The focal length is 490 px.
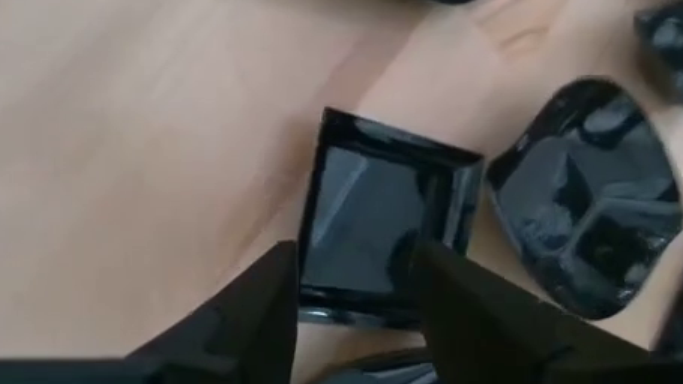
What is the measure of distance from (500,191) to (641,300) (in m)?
0.131

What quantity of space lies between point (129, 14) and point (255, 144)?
51 mm

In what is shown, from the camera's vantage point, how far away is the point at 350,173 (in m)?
0.153

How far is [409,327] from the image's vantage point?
17.1 cm

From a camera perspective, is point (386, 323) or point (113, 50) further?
point (386, 323)

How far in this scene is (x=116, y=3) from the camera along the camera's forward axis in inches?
5.01

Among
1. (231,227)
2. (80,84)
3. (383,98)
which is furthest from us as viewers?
(383,98)

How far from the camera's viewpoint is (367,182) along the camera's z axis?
0.156 m

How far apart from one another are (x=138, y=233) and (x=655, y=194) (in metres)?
0.199

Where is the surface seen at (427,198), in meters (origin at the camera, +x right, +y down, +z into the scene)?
(0.028, 0.002, 0.165)

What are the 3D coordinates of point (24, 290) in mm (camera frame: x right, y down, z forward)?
(-82, 26, 122)

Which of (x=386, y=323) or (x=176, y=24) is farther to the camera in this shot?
(x=386, y=323)

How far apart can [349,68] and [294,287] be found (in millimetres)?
92

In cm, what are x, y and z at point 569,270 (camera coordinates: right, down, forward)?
(8.3, 2.9, 18.2)

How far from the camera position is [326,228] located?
0.497 feet

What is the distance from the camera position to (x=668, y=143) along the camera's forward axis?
247 mm

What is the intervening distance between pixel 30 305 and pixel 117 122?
0.174 ft

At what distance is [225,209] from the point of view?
14.5 cm

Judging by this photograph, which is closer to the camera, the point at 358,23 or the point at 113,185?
the point at 113,185

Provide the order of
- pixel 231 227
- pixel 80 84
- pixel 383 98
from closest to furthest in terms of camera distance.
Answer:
pixel 80 84, pixel 231 227, pixel 383 98

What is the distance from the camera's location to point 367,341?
0.560ft

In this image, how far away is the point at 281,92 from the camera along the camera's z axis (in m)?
0.151
